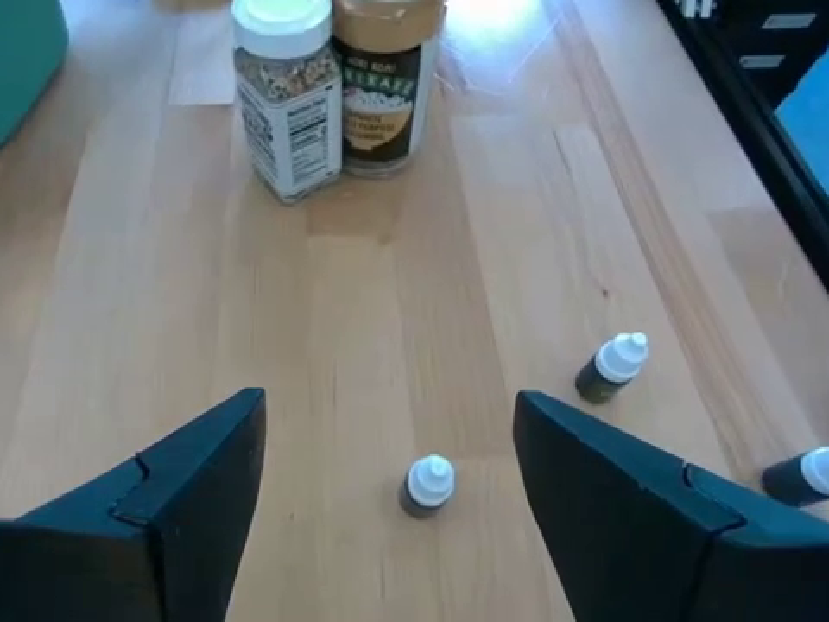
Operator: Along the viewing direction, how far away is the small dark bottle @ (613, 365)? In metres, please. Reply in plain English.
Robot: The distance from the camera to the small dark bottle @ (613, 365) is 0.241 metres.
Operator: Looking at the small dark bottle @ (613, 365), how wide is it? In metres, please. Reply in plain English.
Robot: The small dark bottle @ (613, 365) has a width of 0.019 metres.
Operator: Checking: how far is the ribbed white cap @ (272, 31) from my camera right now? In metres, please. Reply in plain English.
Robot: In this image, the depth of the ribbed white cap @ (272, 31) is roughly 0.240 metres.
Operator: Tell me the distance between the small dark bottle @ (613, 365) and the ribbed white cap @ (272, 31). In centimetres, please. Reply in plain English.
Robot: The Euclidean distance from the small dark bottle @ (613, 365) to the ribbed white cap @ (272, 31) measures 20.7 centimetres.
